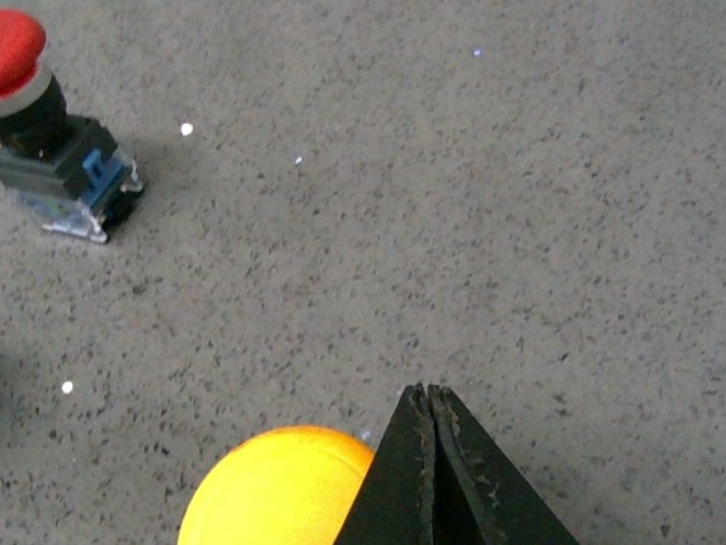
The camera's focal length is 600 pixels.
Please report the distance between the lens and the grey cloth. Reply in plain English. I can't spot any grey cloth.
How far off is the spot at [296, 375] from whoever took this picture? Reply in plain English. I'd say 7.6 inches.
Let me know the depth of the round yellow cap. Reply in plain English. Depth: 3.6 inches.
